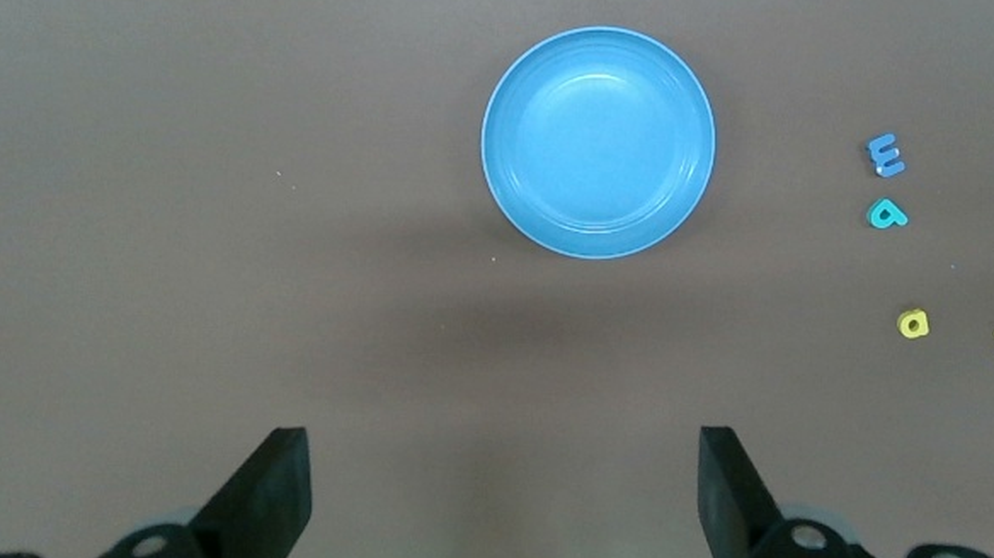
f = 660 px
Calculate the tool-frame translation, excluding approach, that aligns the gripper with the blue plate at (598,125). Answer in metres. right: 0.053 meters, up: 0.085 meters
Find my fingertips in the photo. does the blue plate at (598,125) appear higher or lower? higher
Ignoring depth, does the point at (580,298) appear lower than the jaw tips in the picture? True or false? false
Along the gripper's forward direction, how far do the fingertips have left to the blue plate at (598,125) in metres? approximately 0.419 meters
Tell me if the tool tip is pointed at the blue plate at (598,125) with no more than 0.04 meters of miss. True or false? false
